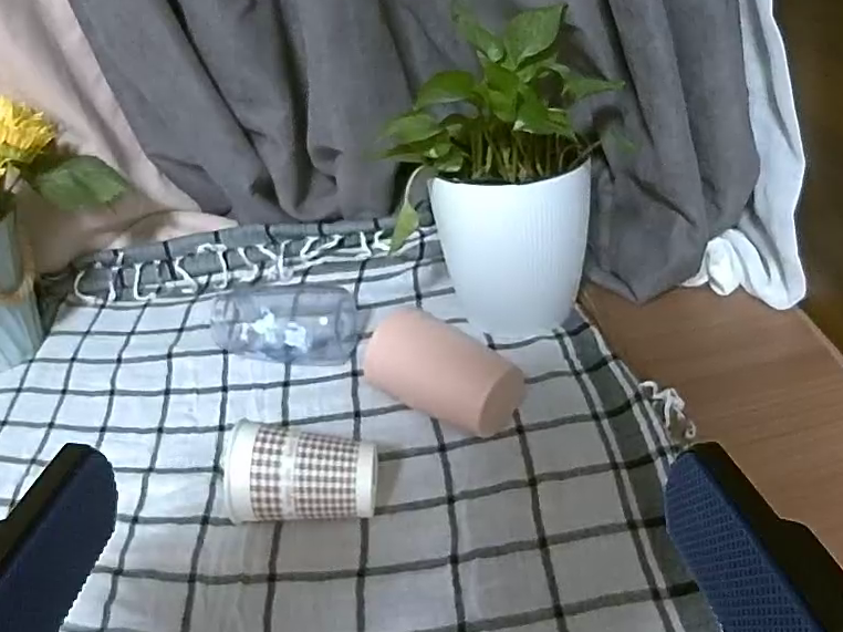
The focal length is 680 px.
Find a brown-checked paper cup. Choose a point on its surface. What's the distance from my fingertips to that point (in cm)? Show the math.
Where the fingertips would meet: at (393, 439), depth ≈ 12.9 cm
Brown-checked paper cup: at (299, 472), depth ≈ 41.1 cm
Ahead = object depth - fingertip depth = 41.1 - 12.9 = 28.2 cm
Right of the fingertips ≈ -5.7 cm
Down from the fingertips ≈ 10.2 cm
Distance = √(ahead² + right² + down²) = √(28.2² + (-5.7)² + 10.2²) = 30.5 cm
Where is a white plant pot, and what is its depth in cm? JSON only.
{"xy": [512, 248], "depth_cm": 53.7}
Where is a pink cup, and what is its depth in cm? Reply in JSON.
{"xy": [443, 372], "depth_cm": 47.9}
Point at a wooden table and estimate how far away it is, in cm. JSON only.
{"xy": [767, 414], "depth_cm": 45.3}
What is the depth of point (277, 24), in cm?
65.5
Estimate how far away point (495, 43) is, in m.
0.541
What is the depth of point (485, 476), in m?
0.453
